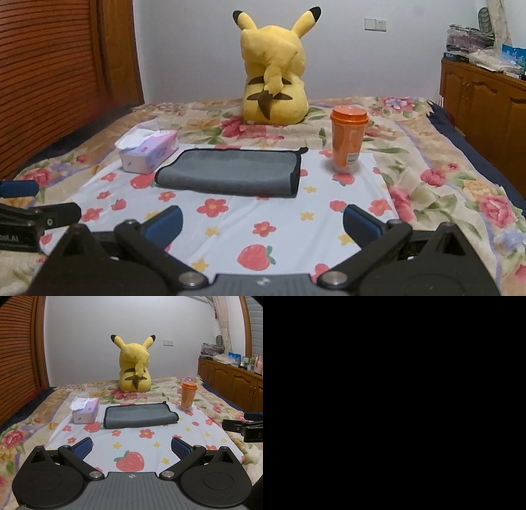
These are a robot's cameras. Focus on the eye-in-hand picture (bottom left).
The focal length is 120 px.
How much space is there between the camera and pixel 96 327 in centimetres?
141.4

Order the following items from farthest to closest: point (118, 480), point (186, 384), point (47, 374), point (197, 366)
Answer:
point (197, 366)
point (47, 374)
point (186, 384)
point (118, 480)

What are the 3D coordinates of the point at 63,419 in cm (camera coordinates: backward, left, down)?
(-53.0, 33.9, 4.6)

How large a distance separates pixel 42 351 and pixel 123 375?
5.200 ft

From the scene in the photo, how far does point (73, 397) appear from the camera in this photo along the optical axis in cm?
77.3

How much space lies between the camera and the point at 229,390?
3.903 feet

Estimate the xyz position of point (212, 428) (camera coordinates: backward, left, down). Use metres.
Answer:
(-0.435, -0.338, 0.076)

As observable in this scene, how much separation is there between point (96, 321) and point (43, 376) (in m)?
1.16

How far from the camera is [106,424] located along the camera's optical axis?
44.5cm

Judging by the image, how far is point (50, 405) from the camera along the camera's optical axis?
2.074ft

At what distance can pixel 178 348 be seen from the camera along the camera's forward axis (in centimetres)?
168.4

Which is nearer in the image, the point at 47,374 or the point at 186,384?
the point at 186,384

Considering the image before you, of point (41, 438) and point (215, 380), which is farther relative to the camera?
point (215, 380)

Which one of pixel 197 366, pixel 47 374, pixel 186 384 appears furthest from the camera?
pixel 197 366

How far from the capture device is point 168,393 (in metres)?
0.83

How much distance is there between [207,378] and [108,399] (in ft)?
5.47

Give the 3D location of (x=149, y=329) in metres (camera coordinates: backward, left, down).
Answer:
(-1.519, -0.248, -1.197)

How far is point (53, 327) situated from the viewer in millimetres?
1269

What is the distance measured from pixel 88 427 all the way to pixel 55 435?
0.470 feet

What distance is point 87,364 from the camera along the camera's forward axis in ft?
5.42

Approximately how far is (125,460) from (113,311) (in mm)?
1881

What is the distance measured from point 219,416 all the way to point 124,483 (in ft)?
2.21

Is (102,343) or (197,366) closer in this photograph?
(102,343)
